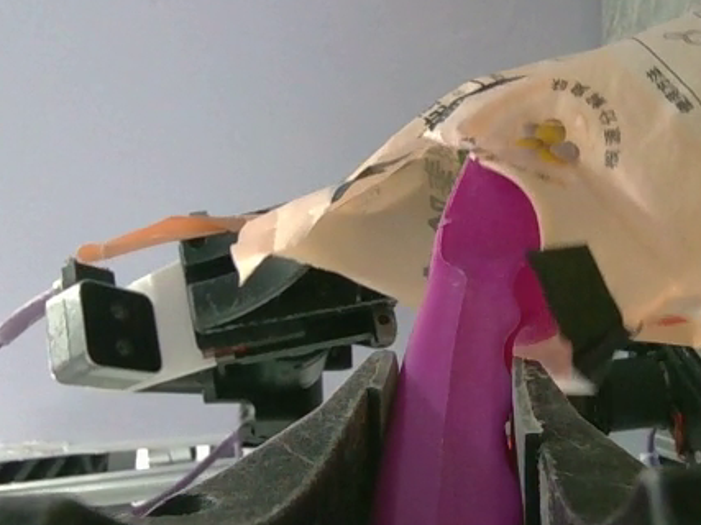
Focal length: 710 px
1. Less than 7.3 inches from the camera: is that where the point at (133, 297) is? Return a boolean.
False
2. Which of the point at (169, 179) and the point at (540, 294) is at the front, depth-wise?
The point at (540, 294).
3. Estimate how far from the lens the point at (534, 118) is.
~7.3 inches.
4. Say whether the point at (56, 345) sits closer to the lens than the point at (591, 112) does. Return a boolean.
False
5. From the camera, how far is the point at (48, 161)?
~33.7 inches.
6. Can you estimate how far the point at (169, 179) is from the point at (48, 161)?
~5.1 inches.
